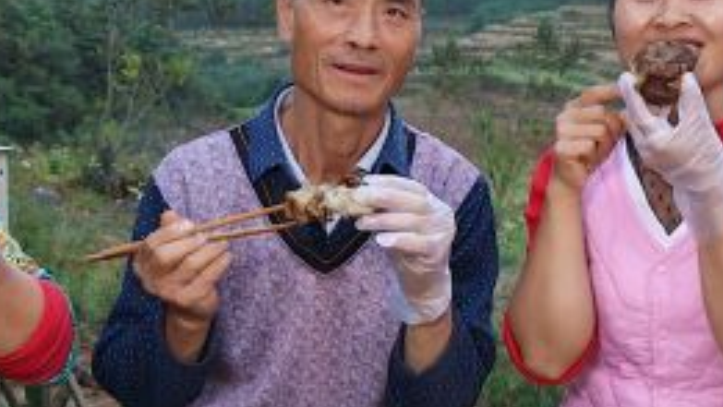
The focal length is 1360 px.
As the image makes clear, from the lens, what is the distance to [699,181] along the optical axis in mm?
2841

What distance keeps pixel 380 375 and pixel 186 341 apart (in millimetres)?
493

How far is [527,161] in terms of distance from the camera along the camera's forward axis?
5.48 m

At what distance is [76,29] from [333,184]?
4.98 meters

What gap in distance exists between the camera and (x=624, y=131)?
3.17 meters

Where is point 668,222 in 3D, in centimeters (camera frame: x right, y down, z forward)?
(72, 4, 316)

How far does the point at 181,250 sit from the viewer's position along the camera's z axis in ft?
9.12

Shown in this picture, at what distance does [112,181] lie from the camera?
24.8 ft

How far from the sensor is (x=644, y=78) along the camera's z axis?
2890 mm

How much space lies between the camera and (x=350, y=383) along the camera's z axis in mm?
3252

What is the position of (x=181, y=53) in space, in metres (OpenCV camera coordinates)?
(-0.95, -0.79, 7.45)

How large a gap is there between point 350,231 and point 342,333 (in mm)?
245

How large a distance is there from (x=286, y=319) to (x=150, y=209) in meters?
0.43

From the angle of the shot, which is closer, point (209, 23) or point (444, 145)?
point (444, 145)

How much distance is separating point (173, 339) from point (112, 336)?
0.73 ft

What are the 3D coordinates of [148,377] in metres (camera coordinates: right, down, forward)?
(-0.48, 0.40, 3.12)

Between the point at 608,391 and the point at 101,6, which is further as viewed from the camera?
the point at 101,6

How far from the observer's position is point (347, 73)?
3190 millimetres

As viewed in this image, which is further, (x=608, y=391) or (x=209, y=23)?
(x=209, y=23)

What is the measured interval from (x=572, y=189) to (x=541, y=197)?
0.19 metres

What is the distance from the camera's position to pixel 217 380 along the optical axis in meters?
3.29
